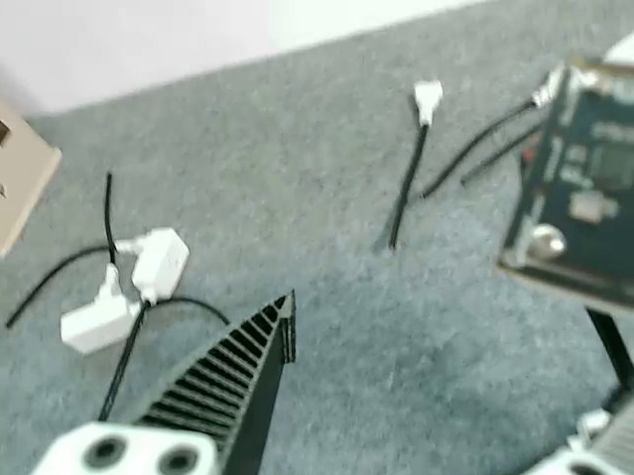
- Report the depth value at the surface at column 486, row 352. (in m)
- ~0.258 m
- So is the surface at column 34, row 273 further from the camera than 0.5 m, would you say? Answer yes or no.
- no
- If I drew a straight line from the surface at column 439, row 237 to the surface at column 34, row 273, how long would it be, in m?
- ~0.347 m
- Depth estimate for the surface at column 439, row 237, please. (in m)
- ~0.305 m
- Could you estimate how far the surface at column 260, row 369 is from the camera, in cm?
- ~9.8 cm
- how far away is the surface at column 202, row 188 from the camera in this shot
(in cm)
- ~39.4 cm
